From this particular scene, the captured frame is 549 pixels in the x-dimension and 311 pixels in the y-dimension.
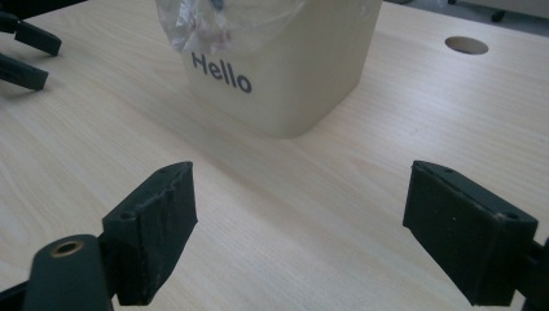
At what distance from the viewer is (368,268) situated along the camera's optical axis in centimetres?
16.9

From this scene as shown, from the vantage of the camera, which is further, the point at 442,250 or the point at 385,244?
the point at 385,244

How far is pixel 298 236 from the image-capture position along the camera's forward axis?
0.18m

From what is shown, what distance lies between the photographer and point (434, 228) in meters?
0.08

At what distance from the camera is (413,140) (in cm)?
24.0

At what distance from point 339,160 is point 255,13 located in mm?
124

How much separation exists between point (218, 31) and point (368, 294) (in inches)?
7.52

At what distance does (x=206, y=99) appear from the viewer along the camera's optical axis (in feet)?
0.91

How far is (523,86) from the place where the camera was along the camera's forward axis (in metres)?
0.29

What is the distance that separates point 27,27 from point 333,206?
387mm

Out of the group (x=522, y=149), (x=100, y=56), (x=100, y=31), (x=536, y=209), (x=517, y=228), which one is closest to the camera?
(x=517, y=228)

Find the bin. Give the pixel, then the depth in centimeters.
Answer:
(285, 71), 19.3 centimeters

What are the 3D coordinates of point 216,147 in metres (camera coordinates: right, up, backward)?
(-0.048, 0.007, -0.238)

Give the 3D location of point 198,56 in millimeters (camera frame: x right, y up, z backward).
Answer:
(-63, 83, -235)

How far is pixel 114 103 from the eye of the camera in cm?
28.1

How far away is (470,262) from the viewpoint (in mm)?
71

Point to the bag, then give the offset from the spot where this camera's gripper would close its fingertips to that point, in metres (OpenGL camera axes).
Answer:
(214, 20), offset (-0.049, 0.098, -0.078)

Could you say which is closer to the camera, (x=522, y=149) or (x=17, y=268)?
(x=17, y=268)

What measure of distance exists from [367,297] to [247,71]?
165 mm
